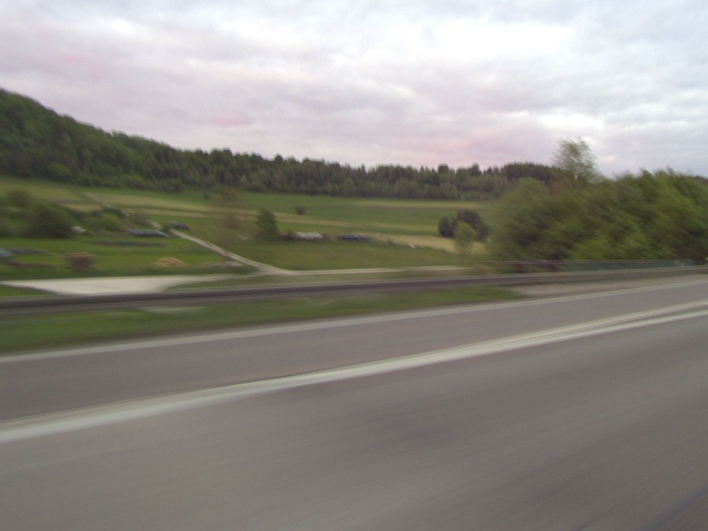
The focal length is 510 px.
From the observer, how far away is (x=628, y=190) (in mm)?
46508

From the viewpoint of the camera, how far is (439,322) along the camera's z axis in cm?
1099

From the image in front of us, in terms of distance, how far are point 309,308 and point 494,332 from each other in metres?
4.65

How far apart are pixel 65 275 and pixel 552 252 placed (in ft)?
192

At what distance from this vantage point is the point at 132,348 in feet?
27.3

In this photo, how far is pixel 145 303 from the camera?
33.3ft

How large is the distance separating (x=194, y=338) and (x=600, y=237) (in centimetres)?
4274

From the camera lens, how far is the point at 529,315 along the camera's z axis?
12.2m

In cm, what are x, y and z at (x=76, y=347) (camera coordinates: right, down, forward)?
(-431, 123, 851)

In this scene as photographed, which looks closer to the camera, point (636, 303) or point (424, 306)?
point (424, 306)

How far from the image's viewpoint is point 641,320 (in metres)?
11.2

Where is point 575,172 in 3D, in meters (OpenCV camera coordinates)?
(25.97, -10.52, 57.76)

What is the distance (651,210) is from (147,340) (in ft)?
156

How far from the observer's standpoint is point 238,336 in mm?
9236

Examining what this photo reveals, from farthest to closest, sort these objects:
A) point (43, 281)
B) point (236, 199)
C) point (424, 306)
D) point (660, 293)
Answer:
point (236, 199)
point (43, 281)
point (660, 293)
point (424, 306)

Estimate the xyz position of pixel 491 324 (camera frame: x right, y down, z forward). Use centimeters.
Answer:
(291, 119, 1060)

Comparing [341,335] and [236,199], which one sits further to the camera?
[236,199]

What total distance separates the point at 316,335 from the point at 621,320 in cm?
696

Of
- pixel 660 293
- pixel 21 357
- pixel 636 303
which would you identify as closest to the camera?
pixel 21 357

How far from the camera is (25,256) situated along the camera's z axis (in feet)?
272

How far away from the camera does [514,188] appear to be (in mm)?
63587

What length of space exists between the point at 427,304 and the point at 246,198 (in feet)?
219

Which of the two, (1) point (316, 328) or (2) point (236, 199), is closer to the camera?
(1) point (316, 328)
